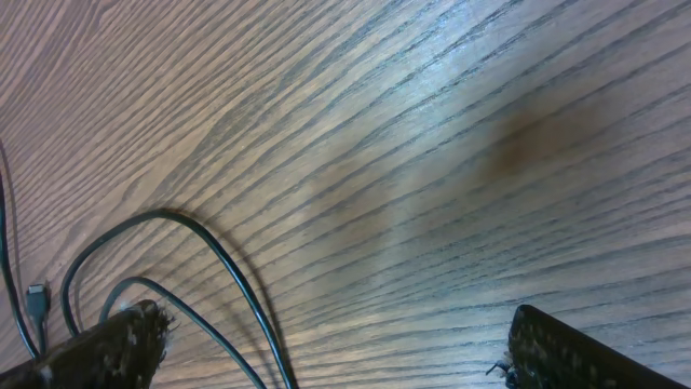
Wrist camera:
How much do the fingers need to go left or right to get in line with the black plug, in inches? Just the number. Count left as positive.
+9.6
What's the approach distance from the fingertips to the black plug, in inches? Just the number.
5.7
